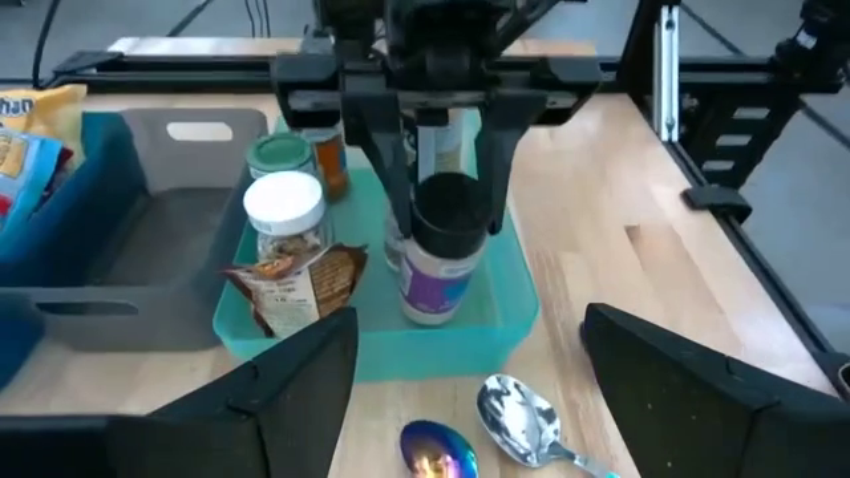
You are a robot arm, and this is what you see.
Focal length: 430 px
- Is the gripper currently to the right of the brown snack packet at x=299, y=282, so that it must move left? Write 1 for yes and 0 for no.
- 1
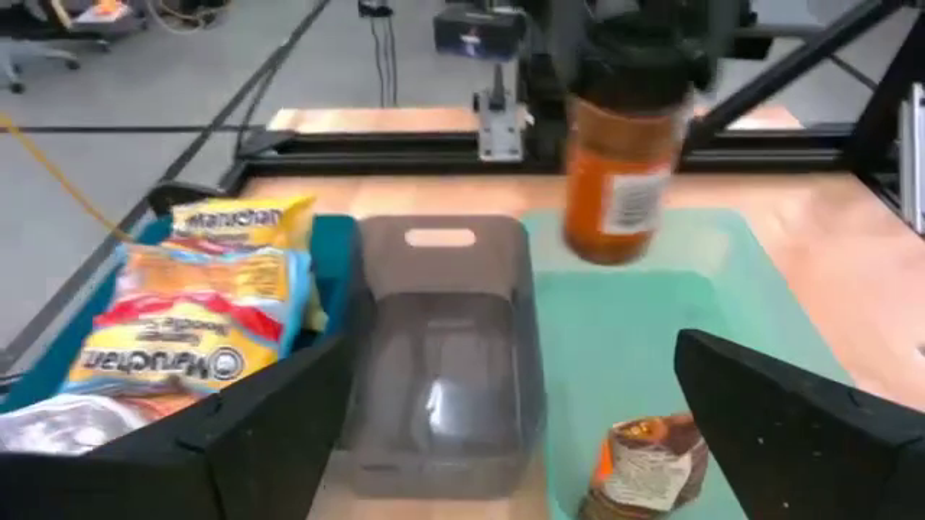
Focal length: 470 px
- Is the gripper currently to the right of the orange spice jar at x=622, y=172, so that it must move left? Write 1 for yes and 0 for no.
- 0
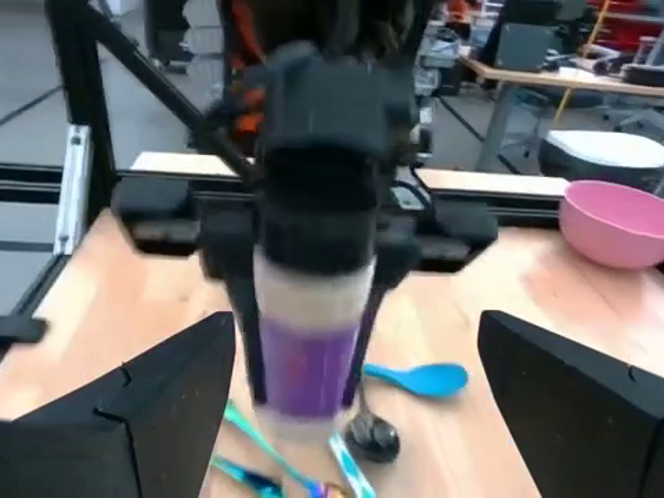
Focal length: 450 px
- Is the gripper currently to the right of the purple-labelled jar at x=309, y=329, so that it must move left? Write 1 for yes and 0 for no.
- 1
